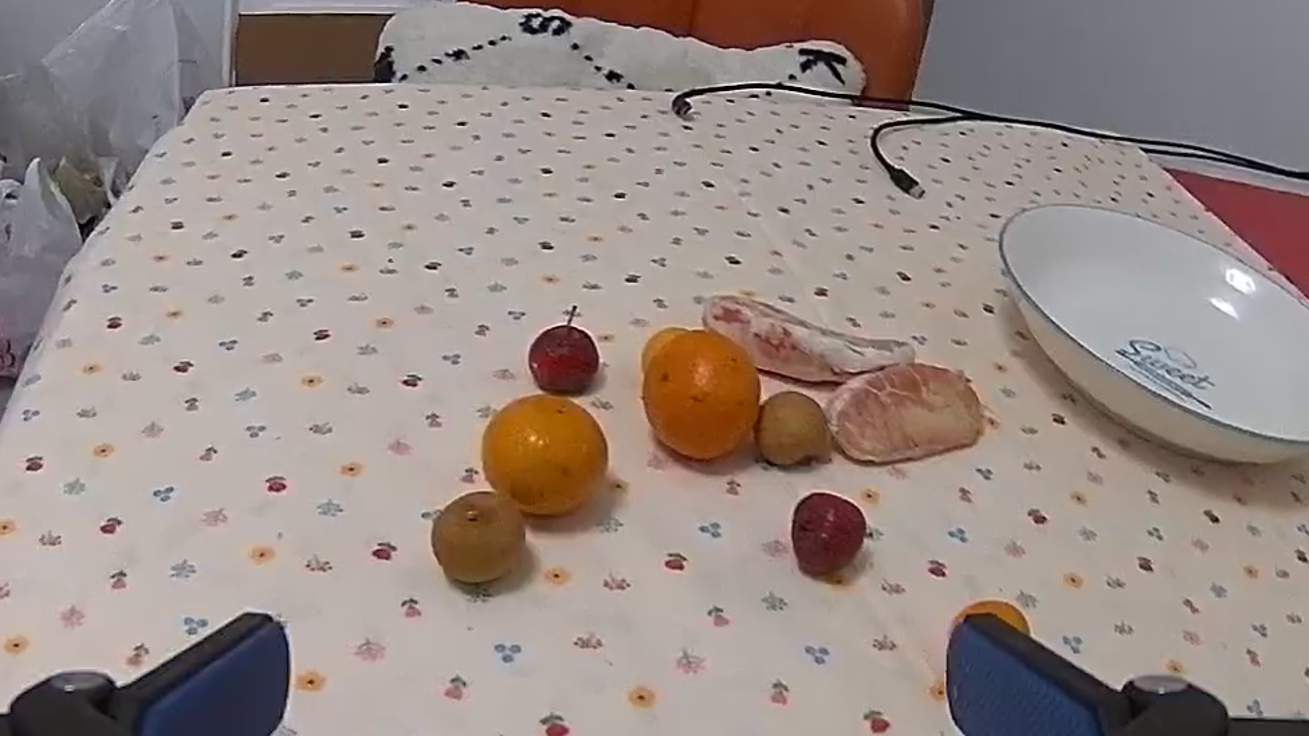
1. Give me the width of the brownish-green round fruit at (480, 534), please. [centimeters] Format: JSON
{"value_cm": 3}
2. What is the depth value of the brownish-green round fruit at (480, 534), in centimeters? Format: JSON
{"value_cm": 28}
